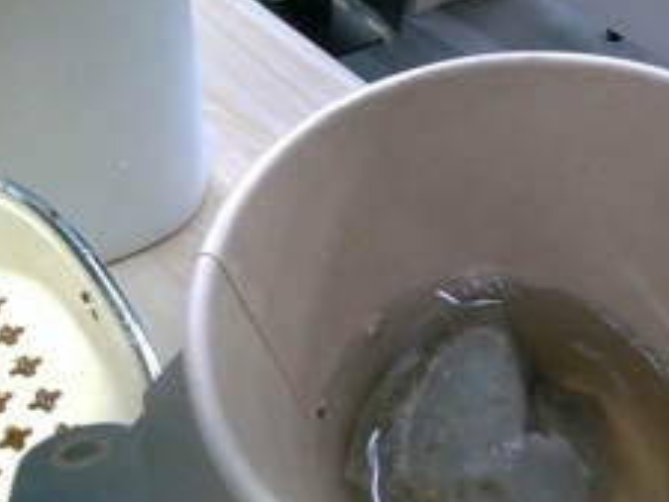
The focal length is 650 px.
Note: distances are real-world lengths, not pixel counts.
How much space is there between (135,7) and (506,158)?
0.681 ft

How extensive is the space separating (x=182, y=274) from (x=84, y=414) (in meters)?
0.173

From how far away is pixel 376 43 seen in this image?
5.797 ft

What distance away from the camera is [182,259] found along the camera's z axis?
13.87 inches

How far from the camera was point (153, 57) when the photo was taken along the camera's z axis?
28.8 centimetres

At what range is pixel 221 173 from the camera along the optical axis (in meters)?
0.400

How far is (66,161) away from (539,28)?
187.0 centimetres

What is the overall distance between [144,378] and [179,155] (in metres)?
0.190

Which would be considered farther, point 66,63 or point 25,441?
point 66,63

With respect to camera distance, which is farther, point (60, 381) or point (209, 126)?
point (209, 126)

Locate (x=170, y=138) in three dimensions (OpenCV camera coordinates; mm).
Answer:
(-74, -52, 320)

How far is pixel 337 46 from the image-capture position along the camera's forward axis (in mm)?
1750

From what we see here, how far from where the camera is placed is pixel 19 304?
0.198 meters

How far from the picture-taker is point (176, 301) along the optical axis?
334mm

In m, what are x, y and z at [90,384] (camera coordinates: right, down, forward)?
(-0.062, 0.035, 0.181)

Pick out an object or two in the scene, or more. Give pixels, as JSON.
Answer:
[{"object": "tea bag", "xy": [477, 455]}, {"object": "paper cup", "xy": [557, 334]}]

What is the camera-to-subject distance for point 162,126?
1.021 ft

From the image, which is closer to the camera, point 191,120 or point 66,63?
point 66,63
